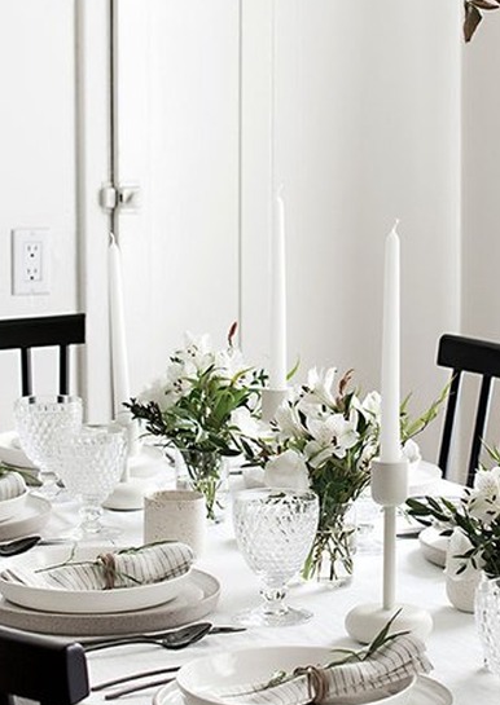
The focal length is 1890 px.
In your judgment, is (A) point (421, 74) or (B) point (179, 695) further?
(A) point (421, 74)

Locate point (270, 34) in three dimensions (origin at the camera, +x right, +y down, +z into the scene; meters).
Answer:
(0.04, -0.67, 3.93)

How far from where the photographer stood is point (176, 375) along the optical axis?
2400 millimetres

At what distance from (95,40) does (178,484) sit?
1.52 meters

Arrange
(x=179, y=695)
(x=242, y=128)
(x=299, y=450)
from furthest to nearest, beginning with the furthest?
(x=242, y=128)
(x=299, y=450)
(x=179, y=695)

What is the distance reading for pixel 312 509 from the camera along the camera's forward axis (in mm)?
1926

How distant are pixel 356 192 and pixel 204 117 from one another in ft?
1.30

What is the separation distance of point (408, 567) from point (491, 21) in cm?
201

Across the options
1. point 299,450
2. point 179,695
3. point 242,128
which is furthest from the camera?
point 242,128

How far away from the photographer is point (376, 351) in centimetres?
414

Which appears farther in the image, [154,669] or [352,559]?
[352,559]

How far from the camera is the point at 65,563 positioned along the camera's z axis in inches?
82.7

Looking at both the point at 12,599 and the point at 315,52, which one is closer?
the point at 12,599

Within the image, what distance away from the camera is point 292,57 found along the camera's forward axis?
3.96 m

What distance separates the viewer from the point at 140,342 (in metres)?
3.89

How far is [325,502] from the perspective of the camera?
2.10 meters

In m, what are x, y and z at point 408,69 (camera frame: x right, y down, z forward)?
(0.34, -0.62, 4.07)

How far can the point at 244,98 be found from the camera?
3919 mm

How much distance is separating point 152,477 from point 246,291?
1354 mm

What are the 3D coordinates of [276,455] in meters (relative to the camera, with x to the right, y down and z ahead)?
(0.03, 0.11, 2.10)

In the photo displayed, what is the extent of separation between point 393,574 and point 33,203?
203 centimetres

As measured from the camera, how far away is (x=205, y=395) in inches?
94.1

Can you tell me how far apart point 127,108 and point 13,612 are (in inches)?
78.2
